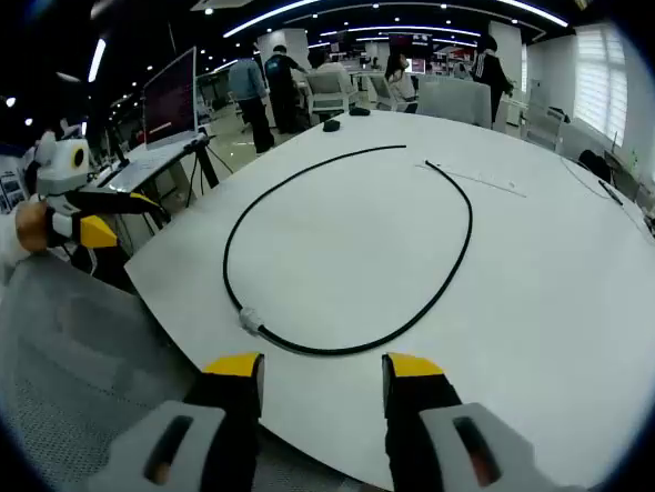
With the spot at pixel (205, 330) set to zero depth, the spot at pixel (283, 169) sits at 311 mm.
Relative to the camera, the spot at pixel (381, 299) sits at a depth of 267 mm.
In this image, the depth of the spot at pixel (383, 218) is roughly 377 mm.
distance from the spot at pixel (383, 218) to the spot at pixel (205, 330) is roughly 316 mm
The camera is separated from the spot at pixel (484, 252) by 293 mm.
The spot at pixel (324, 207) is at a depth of 418 mm.
